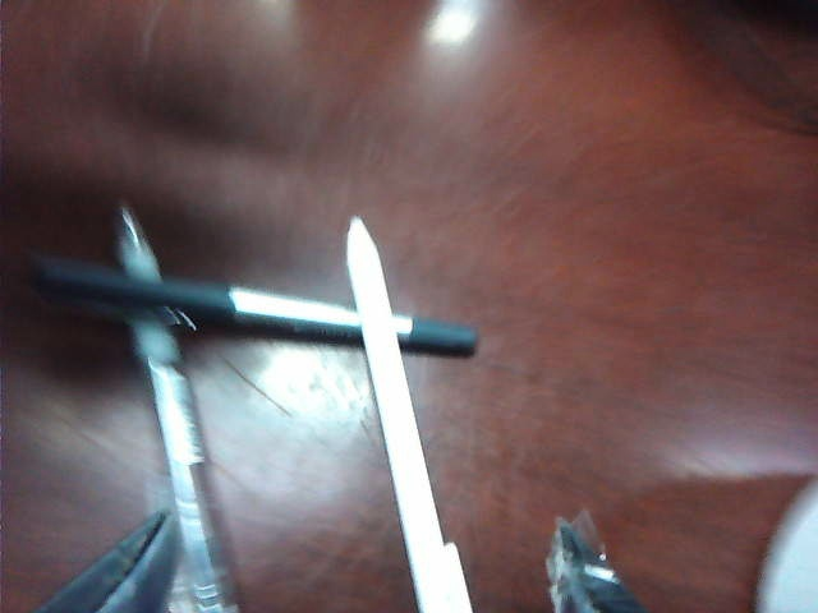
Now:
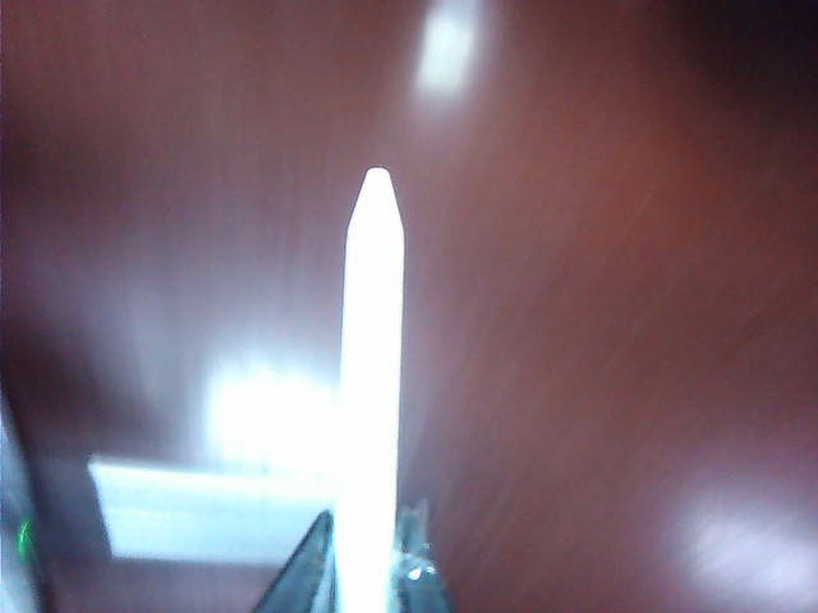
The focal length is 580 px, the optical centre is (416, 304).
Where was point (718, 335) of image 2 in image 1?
[701, 212]
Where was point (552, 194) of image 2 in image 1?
[570, 95]
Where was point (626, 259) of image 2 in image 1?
[629, 150]
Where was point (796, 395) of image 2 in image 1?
[761, 260]
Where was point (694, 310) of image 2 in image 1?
[682, 192]
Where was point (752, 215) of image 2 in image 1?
[734, 118]
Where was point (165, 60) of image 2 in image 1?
out of view
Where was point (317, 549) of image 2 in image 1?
on the gripper
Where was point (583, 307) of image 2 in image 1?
[592, 186]
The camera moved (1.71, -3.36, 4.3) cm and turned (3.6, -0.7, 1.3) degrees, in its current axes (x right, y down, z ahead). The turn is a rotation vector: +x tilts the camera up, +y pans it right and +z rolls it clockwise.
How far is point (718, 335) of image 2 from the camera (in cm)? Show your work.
Same point in image 1: (701, 212)
Lens distortion: small
Corrected for the turn = (701, 212) rotated by (-3.6, 0.7, -1.3) degrees = (706, 242)
Shift in y = 242 - 335 = -93 px
Pixels from centre = 242 - 304 = -62 px
Depth = (focal length * move down - pixels from centre * move ahead) / shift = (580 * (-3.36) - (-62) * 4.3) / (-93) = (-1948.8 - (-266.6)) / (-93) = -1682.2 / (-93) = 18.1 cm
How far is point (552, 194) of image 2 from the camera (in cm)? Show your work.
Same point in image 1: (570, 95)
Lens distortion: small
Corrected for the turn = (570, 95) rotated by (-3.6, 0.7, -1.3) degrees = (570, 131)
Shift in y = 131 - 194 = -63 px
Pixels from centre = 131 - 304 = -173 px
Depth = (focal length * move down - pixels from centre * move ahead) / shift = (580 * (-3.36) - (-173) * 4.3) / (-63) = (-1948.8 - (-743.9)) / (-63) = -1204.9 / (-63) = 19.1 cm
